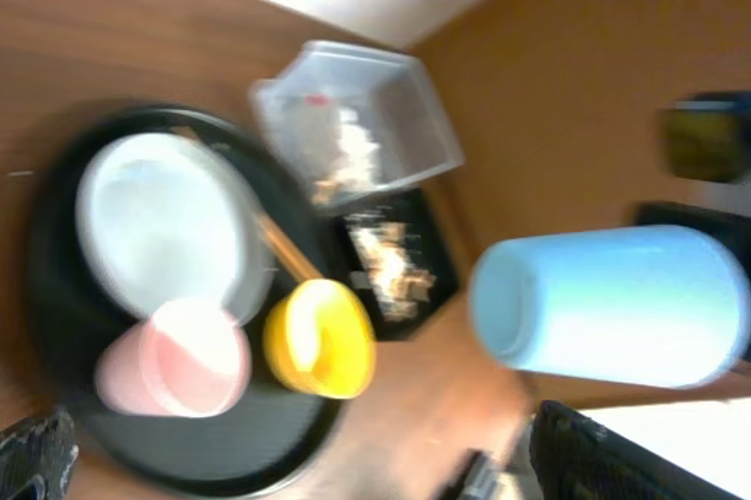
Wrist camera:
In the pointing direction, the distance still to close between the jaws and the pink cup is 7.6 inches.
Measured left/right from the fingertips, the yellow bowl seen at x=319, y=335 sits 0.6 inches right.
In this image, the pink cup sits on the gripper's left.
Depth-wise, along the approach, the yellow bowl lies in front of the fingers by 14.4 inches.
